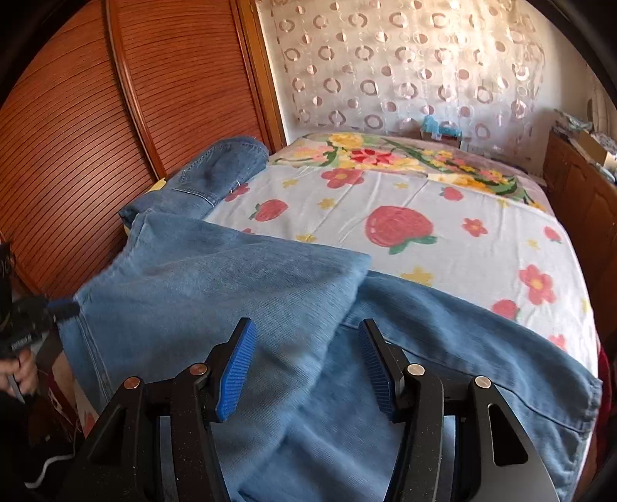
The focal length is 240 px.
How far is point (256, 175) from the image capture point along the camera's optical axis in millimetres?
407

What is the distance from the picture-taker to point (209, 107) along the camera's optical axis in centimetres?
82.2

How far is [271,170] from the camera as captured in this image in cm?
40.3

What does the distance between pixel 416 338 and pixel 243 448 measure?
0.434ft

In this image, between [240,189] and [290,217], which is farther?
[240,189]

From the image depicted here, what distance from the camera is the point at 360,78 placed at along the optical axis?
1410 mm

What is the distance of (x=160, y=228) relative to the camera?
0.259 m

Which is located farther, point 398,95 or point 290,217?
point 398,95

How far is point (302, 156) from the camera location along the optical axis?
1.105 meters

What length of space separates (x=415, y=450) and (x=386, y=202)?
261 mm

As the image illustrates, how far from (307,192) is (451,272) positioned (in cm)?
21.0

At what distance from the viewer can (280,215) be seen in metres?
0.297

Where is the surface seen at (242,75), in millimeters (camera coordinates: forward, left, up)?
(897, 316, 930)

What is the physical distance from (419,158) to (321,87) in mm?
1173

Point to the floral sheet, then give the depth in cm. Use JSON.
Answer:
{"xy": [424, 216], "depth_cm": 23.8}

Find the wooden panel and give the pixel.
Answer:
[77,135]

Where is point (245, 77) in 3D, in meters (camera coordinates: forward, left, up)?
(0.916, 0.306, 0.927)

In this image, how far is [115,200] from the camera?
0.613 meters

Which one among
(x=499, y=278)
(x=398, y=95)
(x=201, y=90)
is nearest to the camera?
(x=499, y=278)
